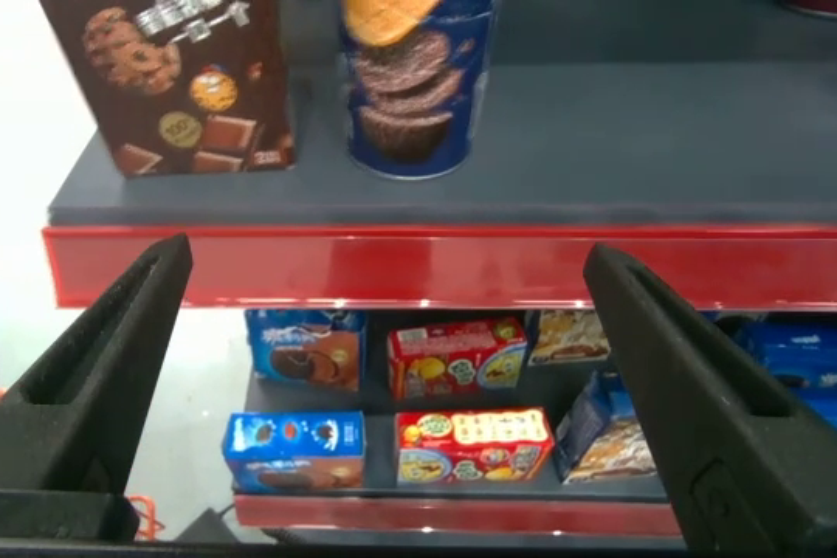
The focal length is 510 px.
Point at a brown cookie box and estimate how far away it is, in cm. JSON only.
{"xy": [177, 78], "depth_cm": 20.2}
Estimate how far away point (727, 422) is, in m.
0.079
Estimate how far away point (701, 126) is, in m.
0.256
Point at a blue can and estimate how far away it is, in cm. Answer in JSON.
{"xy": [413, 93], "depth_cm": 20.2}
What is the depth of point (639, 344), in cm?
10.5
